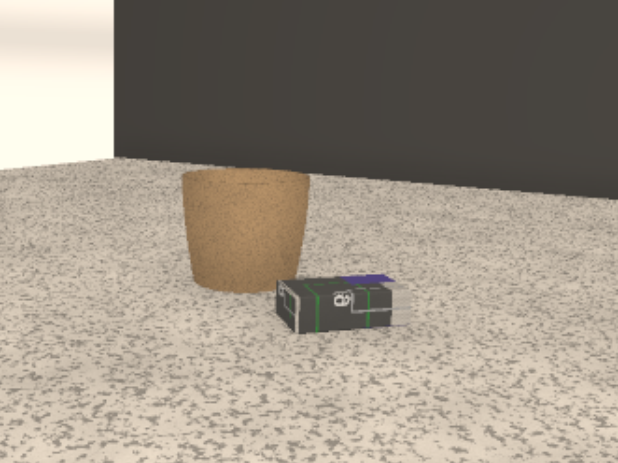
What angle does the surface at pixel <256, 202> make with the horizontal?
Approximately 87°.

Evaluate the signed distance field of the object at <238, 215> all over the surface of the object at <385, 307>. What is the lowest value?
Approximately 0.039 m.

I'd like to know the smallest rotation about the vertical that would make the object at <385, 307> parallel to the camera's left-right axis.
Approximately 19°.

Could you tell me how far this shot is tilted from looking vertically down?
Approximately 79°.

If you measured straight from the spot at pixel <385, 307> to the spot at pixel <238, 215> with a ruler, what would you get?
Approximately 0.102 m.

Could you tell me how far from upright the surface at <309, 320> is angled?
Approximately 0°.

